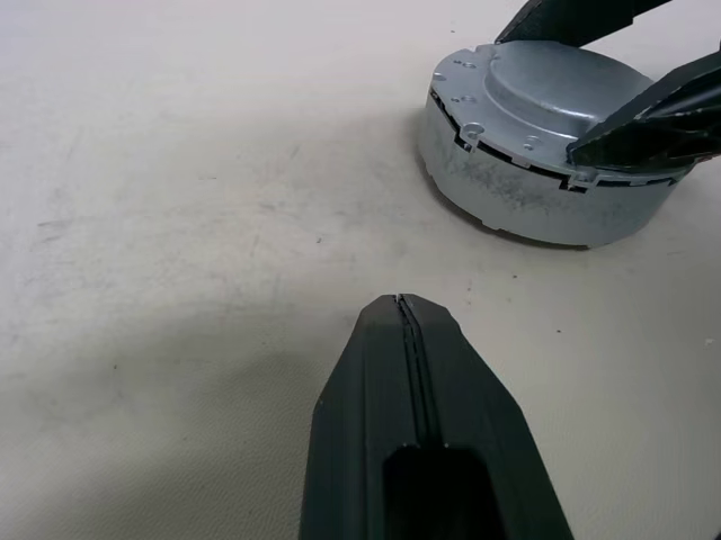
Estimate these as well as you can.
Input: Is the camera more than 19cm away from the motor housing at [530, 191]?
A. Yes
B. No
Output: B. No
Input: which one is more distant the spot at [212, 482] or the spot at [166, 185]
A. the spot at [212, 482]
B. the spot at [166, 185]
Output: B. the spot at [166, 185]
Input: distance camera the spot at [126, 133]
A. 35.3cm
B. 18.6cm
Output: B. 18.6cm
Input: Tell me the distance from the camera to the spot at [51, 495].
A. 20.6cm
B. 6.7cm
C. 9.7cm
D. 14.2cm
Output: C. 9.7cm
